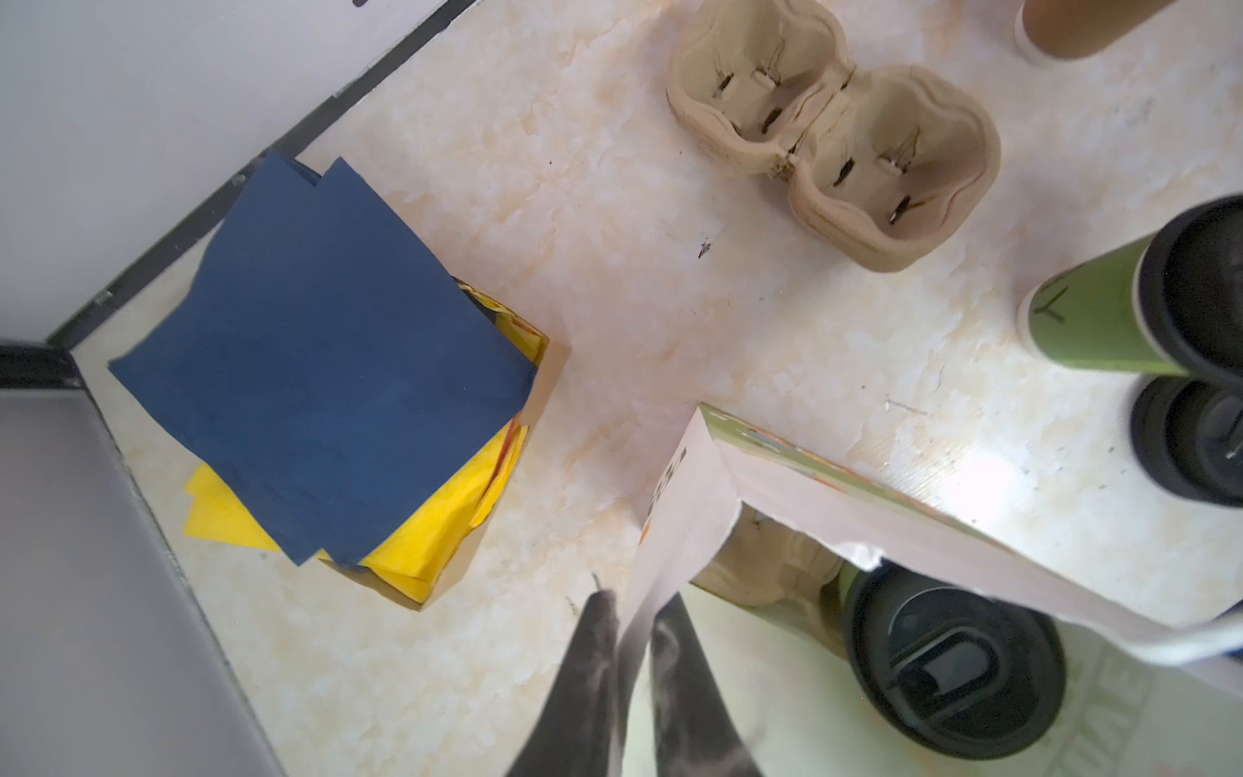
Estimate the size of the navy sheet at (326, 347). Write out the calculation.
Physical size: about 21.9 cm
Edge pixels: (208, 463), (428, 250)
Size in the image = sqrt((428 - 208)^2 + (463 - 250)^2) = 306 px
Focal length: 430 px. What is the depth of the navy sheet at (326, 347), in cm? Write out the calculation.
Distance from the camera = focal length * physical size / size in the image = 430 * 21.9 / 306 = 30.8 cm
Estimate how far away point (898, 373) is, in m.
0.332
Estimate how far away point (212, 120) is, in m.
0.376
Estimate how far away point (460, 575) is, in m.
0.355
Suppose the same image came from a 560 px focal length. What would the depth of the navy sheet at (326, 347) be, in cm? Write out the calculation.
Distance from the camera = focal length * physical size / size in the image = 560 * 21.9 / 306 = 40.1 cm
